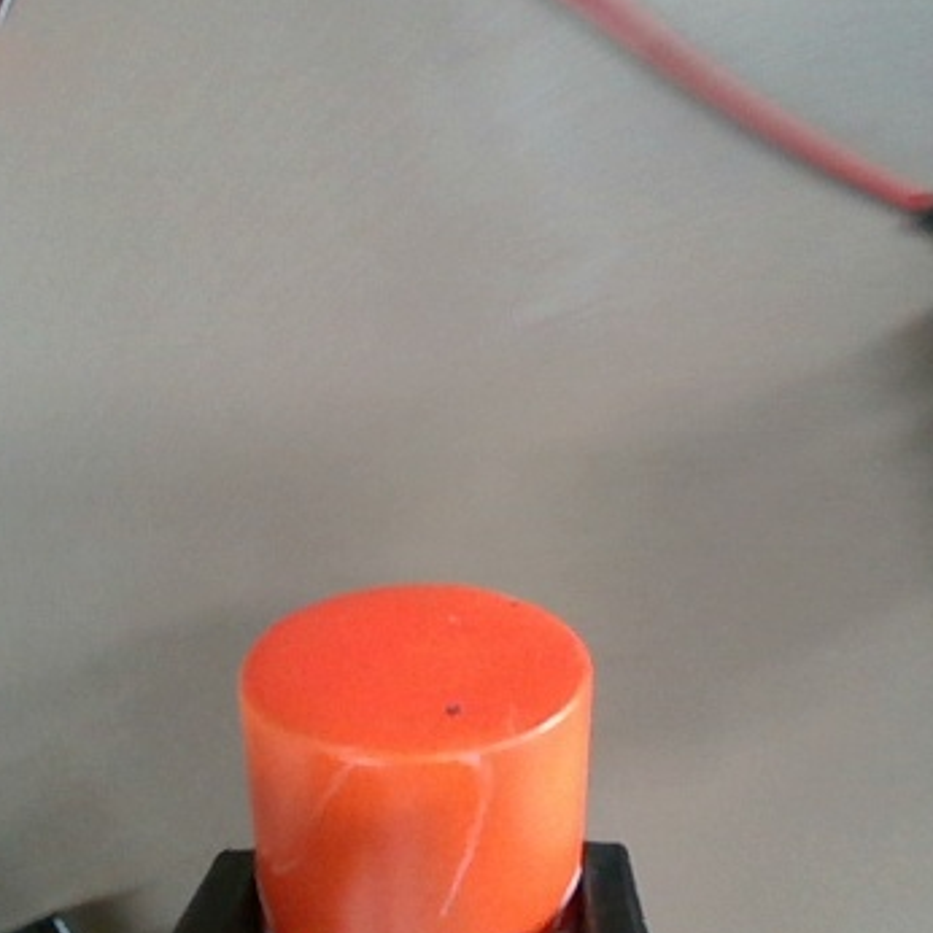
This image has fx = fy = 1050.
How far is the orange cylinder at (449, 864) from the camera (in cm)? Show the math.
Physical span ≈ 4.1 cm
Opposite edges: (257, 864), (578, 864)
Span in the image = 578 − 257 = 321 px
Depth = focal length × physical span ÷ span in the image = 1050 × 4.1 ÷ 321 = 13.4 cm
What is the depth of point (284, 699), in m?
0.128
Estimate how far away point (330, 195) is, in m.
0.211
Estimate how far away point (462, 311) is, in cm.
22.0
